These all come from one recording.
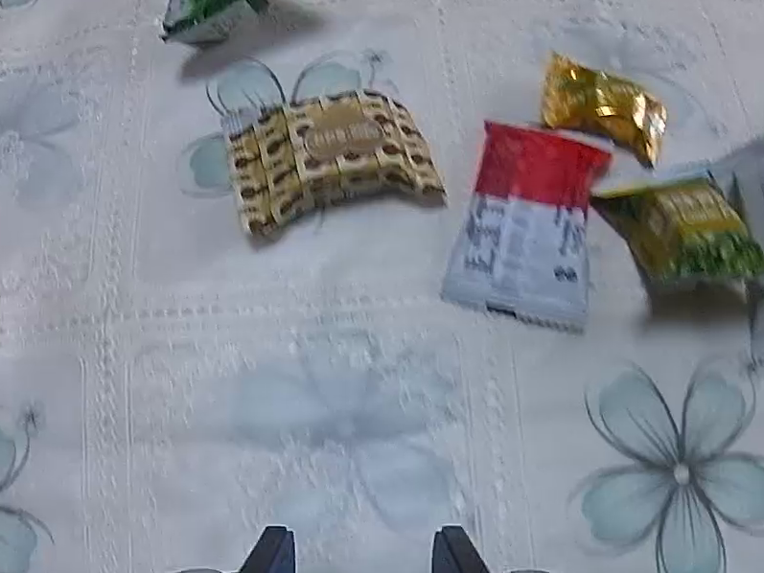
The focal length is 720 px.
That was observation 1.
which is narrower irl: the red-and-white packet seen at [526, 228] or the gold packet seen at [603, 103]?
The gold packet.
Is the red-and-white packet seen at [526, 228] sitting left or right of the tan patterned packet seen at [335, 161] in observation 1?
Right.
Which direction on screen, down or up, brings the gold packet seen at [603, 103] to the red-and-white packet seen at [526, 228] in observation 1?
Down.
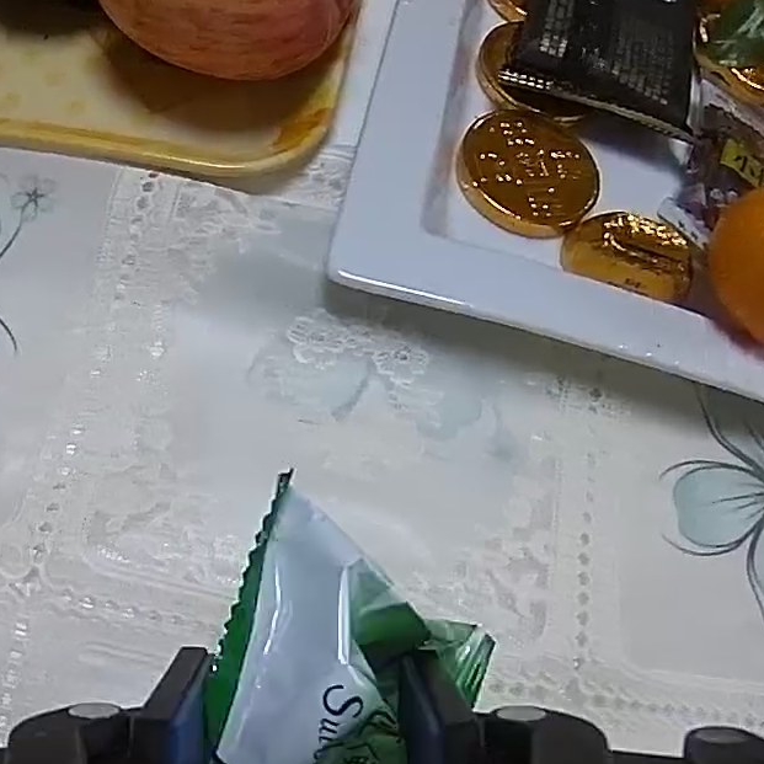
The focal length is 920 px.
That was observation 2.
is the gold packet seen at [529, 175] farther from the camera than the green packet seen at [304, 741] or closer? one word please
Farther.
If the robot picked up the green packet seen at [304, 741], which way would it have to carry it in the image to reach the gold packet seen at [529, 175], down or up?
Up.
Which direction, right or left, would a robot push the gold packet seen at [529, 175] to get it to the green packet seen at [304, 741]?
Left.
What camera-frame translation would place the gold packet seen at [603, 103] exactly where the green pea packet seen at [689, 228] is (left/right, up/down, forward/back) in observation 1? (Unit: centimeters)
Right 1.6 centimetres, then down 5.3 centimetres, then back 3.1 centimetres.
